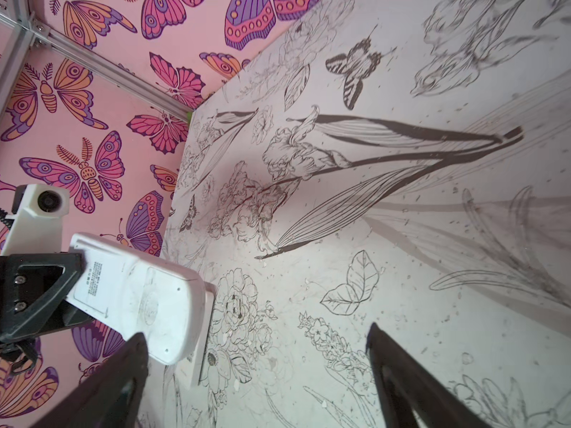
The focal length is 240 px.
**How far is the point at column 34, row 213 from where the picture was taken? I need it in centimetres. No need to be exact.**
21 cm

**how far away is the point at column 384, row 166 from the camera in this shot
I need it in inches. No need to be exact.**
9 in

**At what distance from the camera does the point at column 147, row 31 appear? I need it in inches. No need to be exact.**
19 in

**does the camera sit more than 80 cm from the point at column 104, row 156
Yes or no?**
no

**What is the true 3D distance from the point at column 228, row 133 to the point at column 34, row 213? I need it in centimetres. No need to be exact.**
34 cm

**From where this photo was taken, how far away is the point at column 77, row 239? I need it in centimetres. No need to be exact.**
19 cm

